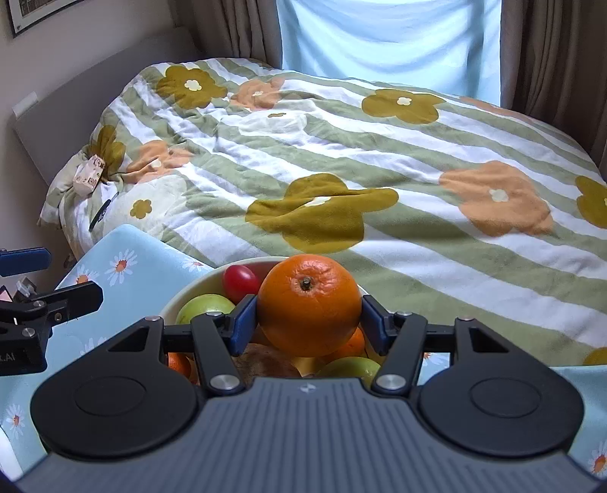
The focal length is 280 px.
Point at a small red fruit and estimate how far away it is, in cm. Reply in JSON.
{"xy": [239, 280], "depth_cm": 21.5}
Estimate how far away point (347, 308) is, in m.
0.120
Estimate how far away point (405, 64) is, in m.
1.098
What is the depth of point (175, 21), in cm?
117.1
